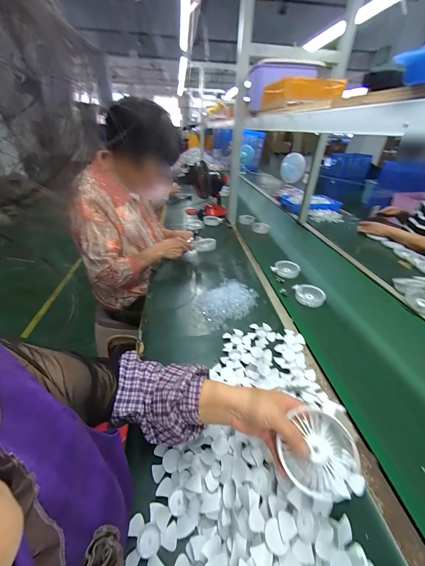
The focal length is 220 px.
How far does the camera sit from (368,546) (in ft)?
1.015

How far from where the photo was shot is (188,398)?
1.080 ft

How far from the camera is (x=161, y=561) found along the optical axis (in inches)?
11.60

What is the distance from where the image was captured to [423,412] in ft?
1.551

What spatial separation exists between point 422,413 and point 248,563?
45.0 centimetres

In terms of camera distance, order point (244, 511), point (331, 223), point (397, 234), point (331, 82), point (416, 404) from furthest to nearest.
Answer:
1. point (331, 223)
2. point (397, 234)
3. point (331, 82)
4. point (416, 404)
5. point (244, 511)

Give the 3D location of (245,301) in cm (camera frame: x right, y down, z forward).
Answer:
(10.8, 6.1, 72.6)

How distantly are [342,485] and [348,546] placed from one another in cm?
7.2

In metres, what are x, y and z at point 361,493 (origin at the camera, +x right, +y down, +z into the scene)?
(0.232, 0.329, 0.349)

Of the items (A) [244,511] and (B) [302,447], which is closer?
(B) [302,447]

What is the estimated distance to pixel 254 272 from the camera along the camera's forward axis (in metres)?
0.903

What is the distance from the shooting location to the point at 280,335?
61.2 centimetres

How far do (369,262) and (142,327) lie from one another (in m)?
1.217

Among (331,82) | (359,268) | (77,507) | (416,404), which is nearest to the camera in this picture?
(77,507)

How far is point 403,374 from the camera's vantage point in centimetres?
53.0

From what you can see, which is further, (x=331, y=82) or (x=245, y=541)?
(x=331, y=82)

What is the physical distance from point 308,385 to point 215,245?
2.027 feet

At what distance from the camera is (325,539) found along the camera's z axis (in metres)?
0.279

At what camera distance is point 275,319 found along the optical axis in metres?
0.682

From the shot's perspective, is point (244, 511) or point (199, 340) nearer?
point (244, 511)

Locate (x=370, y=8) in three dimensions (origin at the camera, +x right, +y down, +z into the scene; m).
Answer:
(0.817, -1.421, 1.157)

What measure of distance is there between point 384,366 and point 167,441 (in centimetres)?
53.1

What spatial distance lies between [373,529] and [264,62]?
4.308ft
